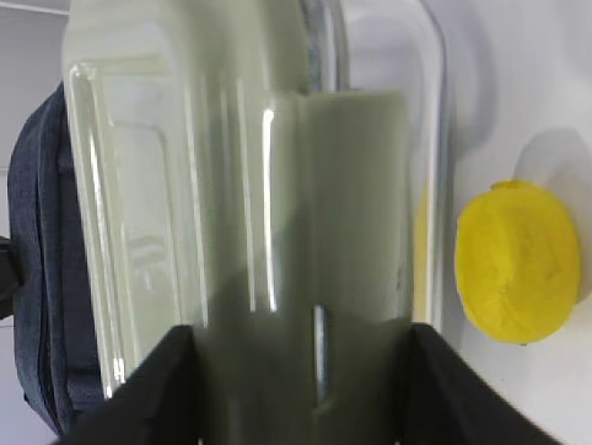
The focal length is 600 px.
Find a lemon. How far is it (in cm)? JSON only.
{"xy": [517, 261], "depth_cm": 24.0}
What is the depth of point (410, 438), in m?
0.105
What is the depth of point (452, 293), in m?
0.335
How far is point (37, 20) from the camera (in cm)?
138.1
